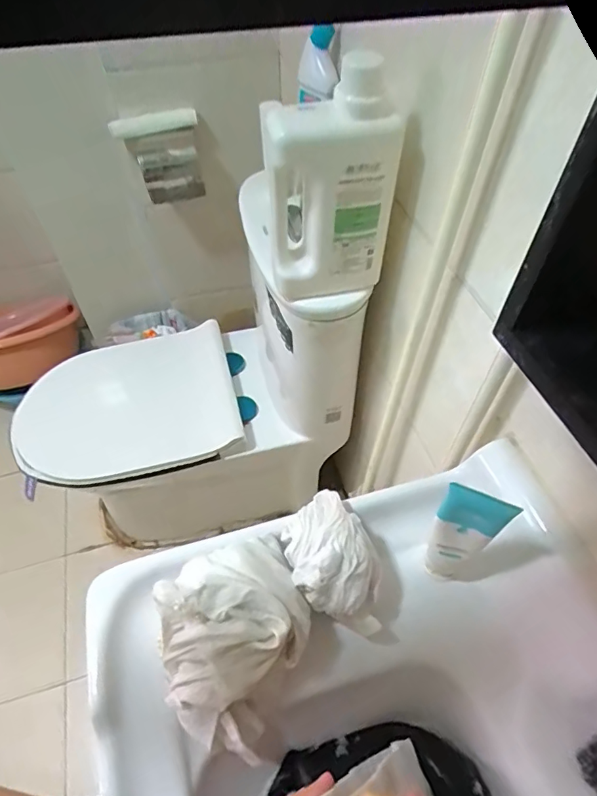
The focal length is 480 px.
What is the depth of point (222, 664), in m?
0.398
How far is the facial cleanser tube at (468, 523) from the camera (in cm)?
46.2
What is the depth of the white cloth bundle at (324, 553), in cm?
47.3
